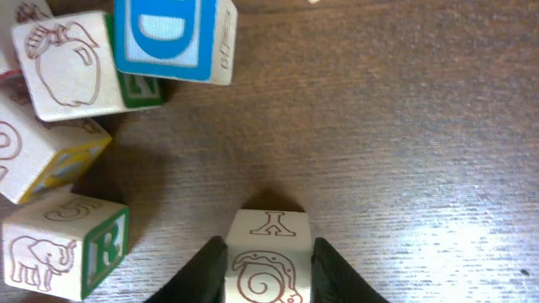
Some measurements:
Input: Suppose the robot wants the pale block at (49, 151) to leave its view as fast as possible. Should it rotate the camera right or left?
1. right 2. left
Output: 1.
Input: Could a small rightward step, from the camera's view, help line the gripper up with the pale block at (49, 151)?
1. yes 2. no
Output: 2.
